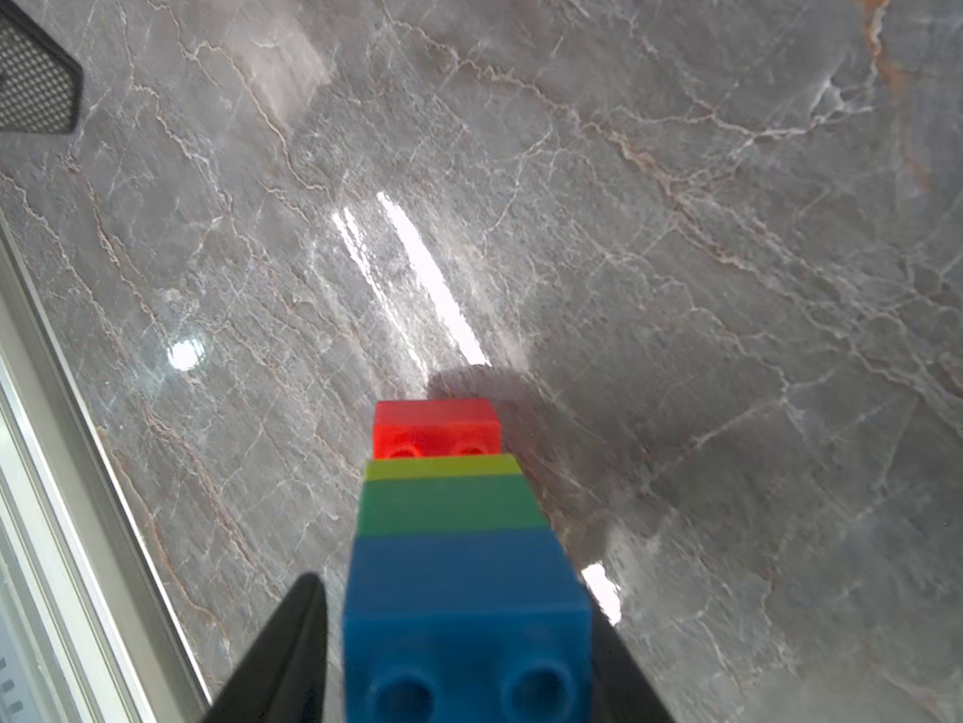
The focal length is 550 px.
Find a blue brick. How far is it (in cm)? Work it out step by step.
Location: (466, 607)
Opposite edges: (344, 665), (589, 665)
Size in the image = 589 - 344 = 245 px
Actual size ~ 3.2 cm
Depth = focal length * actual size / size in the image = 550 * 3.2 / 245 = 7.2 cm
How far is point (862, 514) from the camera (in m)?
0.117
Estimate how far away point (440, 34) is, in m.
0.148
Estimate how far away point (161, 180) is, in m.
0.201
